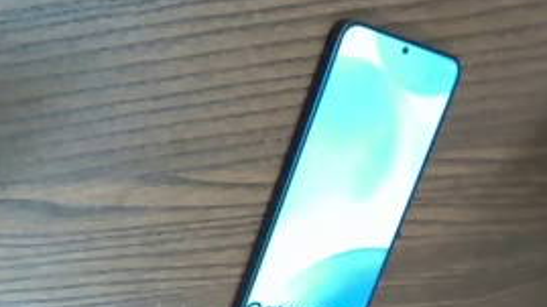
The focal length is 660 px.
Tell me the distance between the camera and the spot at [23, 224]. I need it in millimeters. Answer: 261 mm
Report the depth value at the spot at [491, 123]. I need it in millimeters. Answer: 380 mm
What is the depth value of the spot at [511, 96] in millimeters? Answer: 381 mm
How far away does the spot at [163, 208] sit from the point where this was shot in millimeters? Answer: 293 mm
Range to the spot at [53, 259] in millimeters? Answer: 272 mm
